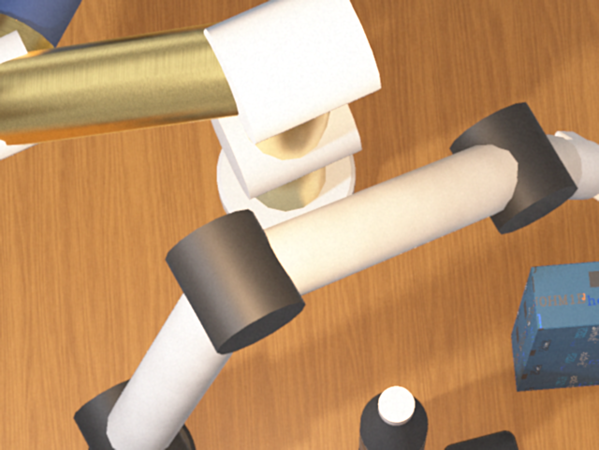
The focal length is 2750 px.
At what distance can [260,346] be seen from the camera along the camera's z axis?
2.569m

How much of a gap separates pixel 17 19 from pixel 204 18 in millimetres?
379

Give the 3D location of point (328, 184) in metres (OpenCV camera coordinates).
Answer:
(0.028, -0.038, 2.571)

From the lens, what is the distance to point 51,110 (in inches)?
87.74

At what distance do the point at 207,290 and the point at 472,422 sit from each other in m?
0.571

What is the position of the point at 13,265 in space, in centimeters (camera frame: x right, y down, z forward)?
(-27.0, 3.8, 259.1)

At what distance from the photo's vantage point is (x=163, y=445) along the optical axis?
235.1cm

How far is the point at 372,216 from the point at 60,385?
20.82 inches

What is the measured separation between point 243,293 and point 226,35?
0.701 ft

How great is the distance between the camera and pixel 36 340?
2573 mm

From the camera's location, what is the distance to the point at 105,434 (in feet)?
7.804

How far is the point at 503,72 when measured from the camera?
2.632 meters

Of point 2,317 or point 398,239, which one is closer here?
point 398,239

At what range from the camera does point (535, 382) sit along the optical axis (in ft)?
8.250

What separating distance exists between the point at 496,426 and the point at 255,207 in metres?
0.302

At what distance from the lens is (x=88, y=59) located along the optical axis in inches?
87.16

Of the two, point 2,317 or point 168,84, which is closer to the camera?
point 168,84

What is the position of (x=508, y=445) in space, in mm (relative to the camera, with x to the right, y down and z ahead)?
(193, 203, 2535)

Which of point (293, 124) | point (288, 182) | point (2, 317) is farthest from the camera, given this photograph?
point (2, 317)

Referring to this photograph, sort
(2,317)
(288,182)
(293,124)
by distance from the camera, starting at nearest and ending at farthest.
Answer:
(293,124)
(288,182)
(2,317)

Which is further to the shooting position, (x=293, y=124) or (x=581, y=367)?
(x=581, y=367)

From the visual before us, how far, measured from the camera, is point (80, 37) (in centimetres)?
264.6

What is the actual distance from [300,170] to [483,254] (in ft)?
0.874
